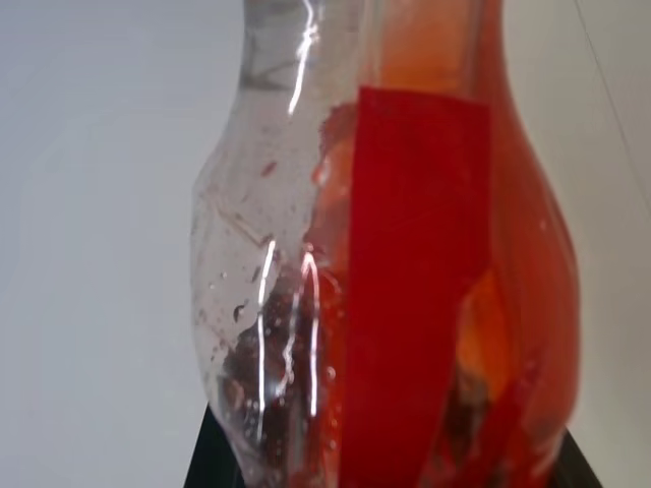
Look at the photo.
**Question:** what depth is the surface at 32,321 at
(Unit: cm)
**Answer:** About 37.7 centimetres.

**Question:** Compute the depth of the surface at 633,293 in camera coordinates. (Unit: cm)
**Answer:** It's about 23.3 centimetres away.

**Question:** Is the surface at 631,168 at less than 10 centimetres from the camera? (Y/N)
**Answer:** N

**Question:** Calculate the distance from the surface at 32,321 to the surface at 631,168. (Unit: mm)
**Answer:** The distance is about 497 millimetres.

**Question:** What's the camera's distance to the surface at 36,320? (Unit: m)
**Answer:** The surface at 36,320 sits about 0.377 metres away.

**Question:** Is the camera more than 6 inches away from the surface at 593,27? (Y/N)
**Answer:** Y

